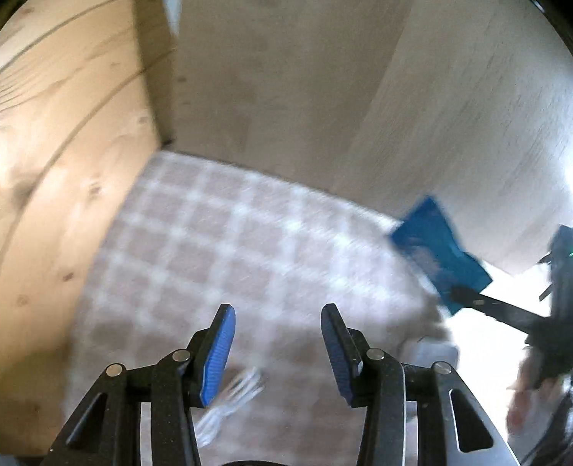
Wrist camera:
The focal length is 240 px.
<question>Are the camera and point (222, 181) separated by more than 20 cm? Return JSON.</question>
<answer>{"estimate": true}</answer>
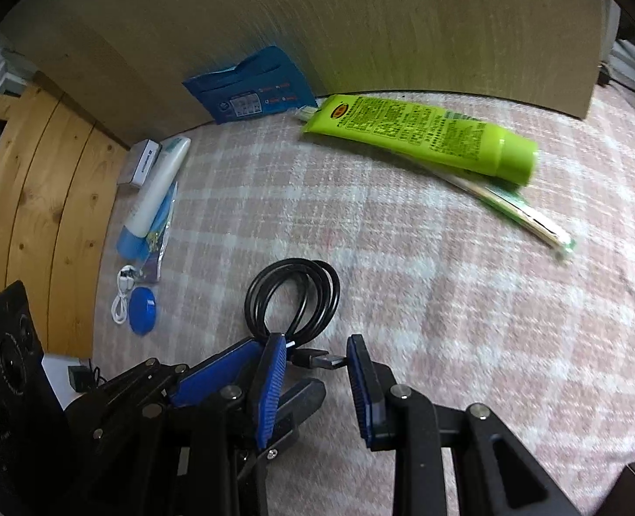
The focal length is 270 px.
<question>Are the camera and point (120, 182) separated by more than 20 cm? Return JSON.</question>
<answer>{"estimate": true}</answer>
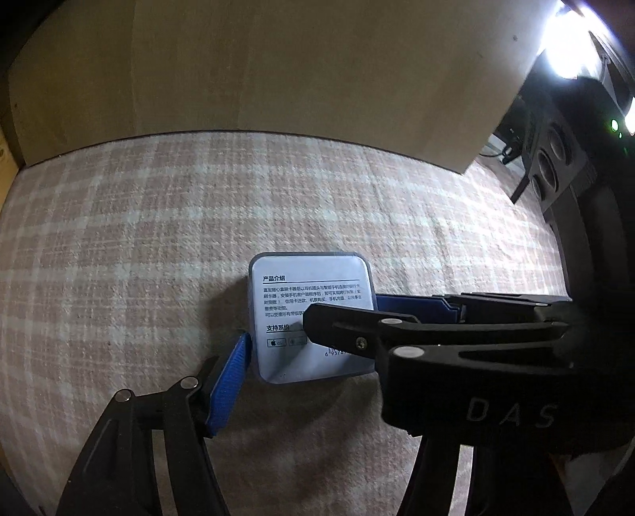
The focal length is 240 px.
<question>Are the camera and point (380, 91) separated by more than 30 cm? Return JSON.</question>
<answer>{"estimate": false}</answer>
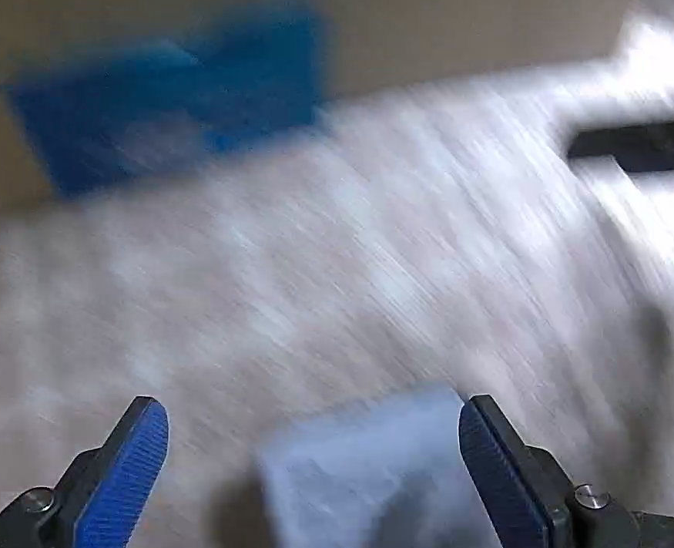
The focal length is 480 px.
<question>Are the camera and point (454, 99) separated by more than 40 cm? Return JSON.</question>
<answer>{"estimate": false}</answer>
